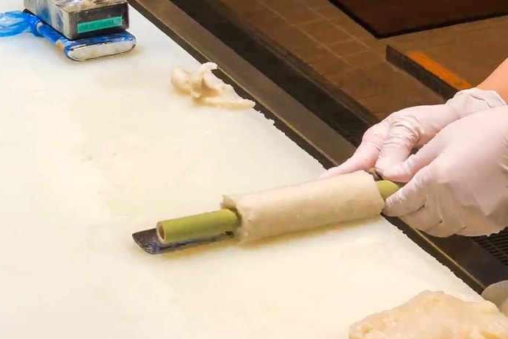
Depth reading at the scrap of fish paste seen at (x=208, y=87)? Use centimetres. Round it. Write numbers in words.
one hundred thirty-five centimetres
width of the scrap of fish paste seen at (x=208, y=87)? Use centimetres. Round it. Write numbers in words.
five centimetres
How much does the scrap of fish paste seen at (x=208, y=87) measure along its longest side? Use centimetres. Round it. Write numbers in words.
ten centimetres
